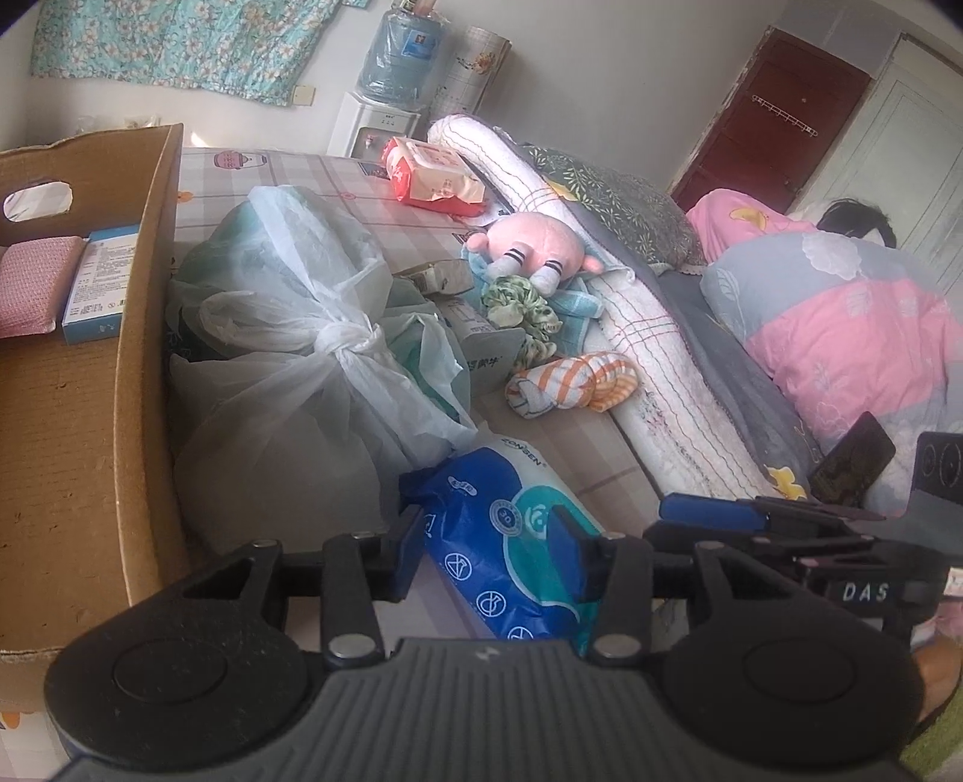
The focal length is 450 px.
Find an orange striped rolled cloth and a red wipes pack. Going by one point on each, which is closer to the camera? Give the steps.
Orange striped rolled cloth: at (572, 385), depth ≈ 34.9 cm
Red wipes pack: at (434, 178), depth ≈ 51.0 cm
Depths: 34.9 < 51.0
Closer to the camera: orange striped rolled cloth
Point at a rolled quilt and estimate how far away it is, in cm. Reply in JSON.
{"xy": [650, 361], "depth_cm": 40.6}
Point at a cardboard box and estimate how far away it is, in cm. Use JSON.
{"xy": [145, 361], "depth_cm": 12.7}
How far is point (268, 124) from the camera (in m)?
1.370
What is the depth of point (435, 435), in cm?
22.4
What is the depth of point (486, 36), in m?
1.319
